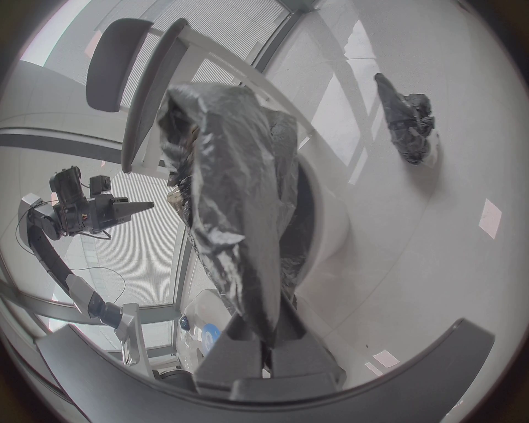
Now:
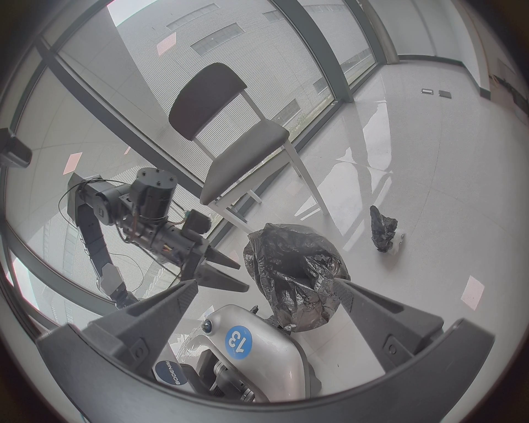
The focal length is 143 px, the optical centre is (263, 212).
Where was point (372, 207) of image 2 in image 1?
[378, 77]
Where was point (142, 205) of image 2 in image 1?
moved
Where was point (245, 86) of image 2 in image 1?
[150, 23]
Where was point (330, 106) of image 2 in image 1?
[286, 19]
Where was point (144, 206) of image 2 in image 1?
moved
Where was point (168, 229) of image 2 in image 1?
moved
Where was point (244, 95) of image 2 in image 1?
[154, 32]
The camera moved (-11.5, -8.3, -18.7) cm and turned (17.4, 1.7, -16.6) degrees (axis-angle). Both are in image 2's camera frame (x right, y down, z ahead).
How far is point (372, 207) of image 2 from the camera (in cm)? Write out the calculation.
Same point in image 1: (378, 77)
Lens distortion: too large to triangulate
Depth ≈ 35.7 cm
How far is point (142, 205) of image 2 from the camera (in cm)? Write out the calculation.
Same point in image 1: it moved, so can't triangulate
Depth ≈ 14.5 cm
